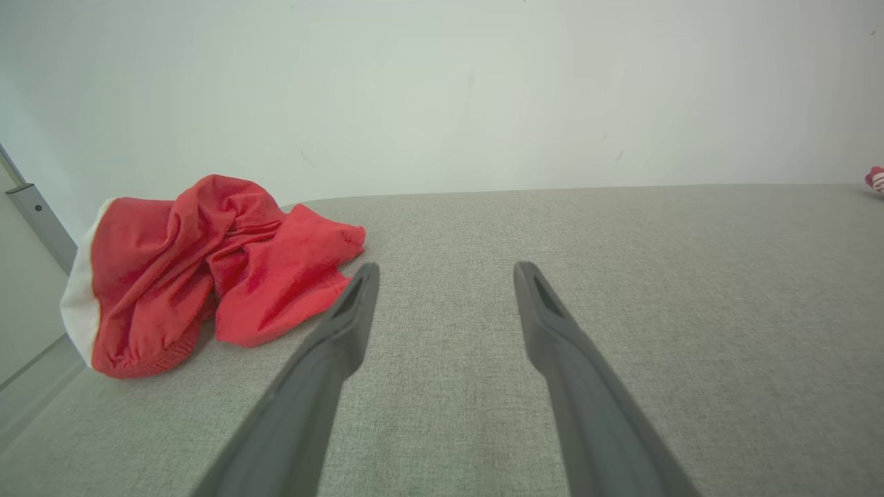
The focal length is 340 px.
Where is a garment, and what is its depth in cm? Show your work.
Location: (201, 256)
Opposite edges: (192, 187), (230, 341)
Size in pixels = sqrt((230 - 192)^2 + (341 - 187)^2) = 159 px
Actual size ≈ 11.9 cm
Depth = focal length * actual size / size in pixels = 340 * 11.9 / 159 = 25.4 cm
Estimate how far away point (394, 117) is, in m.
0.59
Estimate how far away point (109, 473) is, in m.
0.19
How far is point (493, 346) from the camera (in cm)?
23.4
